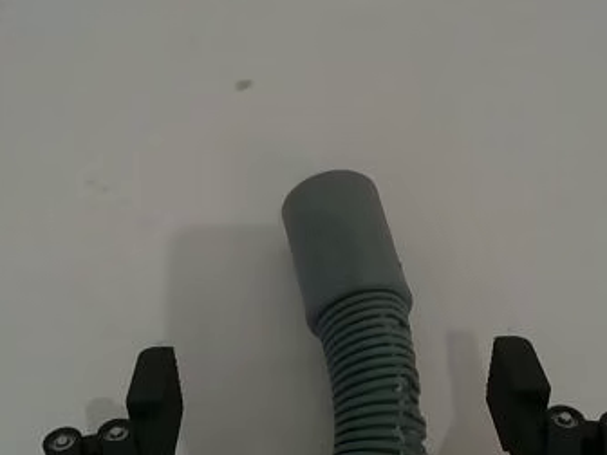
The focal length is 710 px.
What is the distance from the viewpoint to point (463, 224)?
21.1 cm

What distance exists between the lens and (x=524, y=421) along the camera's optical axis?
15.1cm

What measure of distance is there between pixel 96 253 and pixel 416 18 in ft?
0.46

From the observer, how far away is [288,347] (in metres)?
0.19

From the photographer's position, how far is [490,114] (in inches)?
9.27

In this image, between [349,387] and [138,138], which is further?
[138,138]

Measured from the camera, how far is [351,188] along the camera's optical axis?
179 mm

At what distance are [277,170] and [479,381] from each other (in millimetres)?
87

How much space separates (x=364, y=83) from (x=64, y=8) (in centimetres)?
10.8

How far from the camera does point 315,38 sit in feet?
0.82

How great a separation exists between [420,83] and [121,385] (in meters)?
0.14

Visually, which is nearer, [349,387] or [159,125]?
[349,387]

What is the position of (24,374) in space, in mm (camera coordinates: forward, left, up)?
(182, 73, -38)

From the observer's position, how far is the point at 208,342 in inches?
7.39

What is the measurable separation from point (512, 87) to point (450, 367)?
10.5 cm

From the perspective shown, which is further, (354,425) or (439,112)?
(439,112)

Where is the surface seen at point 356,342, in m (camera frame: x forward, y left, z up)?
(0.154, -0.012, -0.025)

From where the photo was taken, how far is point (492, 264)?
0.20m

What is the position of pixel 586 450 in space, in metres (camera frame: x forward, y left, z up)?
(0.145, -0.059, -0.047)

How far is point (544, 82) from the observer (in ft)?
0.80

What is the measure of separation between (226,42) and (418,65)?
0.214ft
